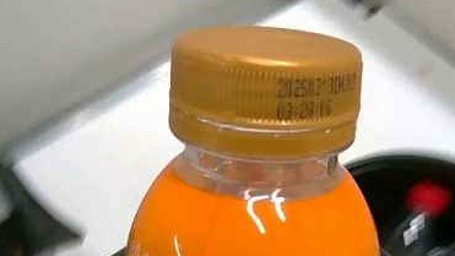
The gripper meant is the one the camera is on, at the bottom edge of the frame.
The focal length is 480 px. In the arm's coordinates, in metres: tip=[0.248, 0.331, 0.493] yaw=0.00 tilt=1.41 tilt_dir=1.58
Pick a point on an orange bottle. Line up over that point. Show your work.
Orange bottle: pixel (253, 251)
Going straight down, the gripper lands at: (256, 250)
Error right in the image: about 0.005 m
Error up in the image: about -0.022 m
Image right, in the arm's axes = (cos(yaw), sin(yaw)) = (cos(0.00), sin(0.00)) = (1.000, 0.000)
Image up, in the arm's axes = (-sin(yaw), cos(yaw)) = (0.000, 1.000)
Move = error right * image right + error up * image up = 0.005 * (1.000, 0.000) + (-0.022) * (0.000, 1.000) = (0.005, -0.022) m
Target = tip + move = (0.248, 0.331) + (0.005, -0.022) = (0.253, 0.309) m
Length of the move = sqrt(0.005^2 + (-0.022)^2) = 0.023 m
Lined up already (within 0.02 m)? 0.023 >= 0.02, so no
